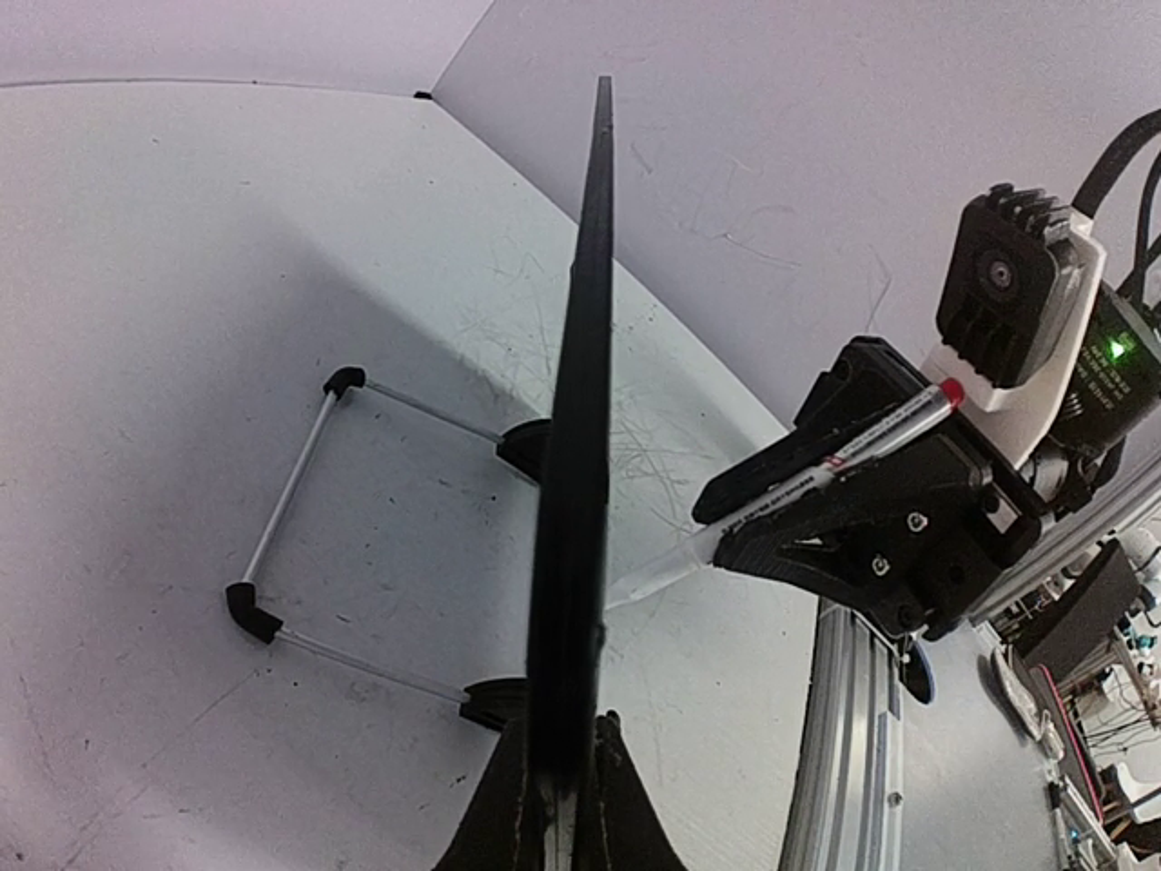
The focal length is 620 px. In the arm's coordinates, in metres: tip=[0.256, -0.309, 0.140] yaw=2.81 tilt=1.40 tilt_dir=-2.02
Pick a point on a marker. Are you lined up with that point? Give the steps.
Marker: pixel (936, 400)
Where the gripper would land if lowered straight down: (323, 851)
Gap right in the image ≈ 0.090 m
Gap up in the image ≈ 0.093 m
Image right, in the arm's axes = (cos(yaw), sin(yaw)) = (cos(2.81), sin(2.81)) = (-0.946, 0.326)
Image up, in the arm's axes = (-sin(yaw), cos(yaw)) = (-0.326, -0.946)
Move = gap right × image right + gap up × image up = 0.090 × (-0.946, 0.326) + 0.093 × (-0.326, -0.946) = (-0.115, -0.059) m
Goal = tip + move = (0.256, -0.309) + (-0.115, -0.059) = (0.141, -0.368) m
Length of the move = √((-0.115)² + (-0.059)²) = 0.129 m
Lined up (within 0.02 m)? 0.129 ≥ 0.02, so no
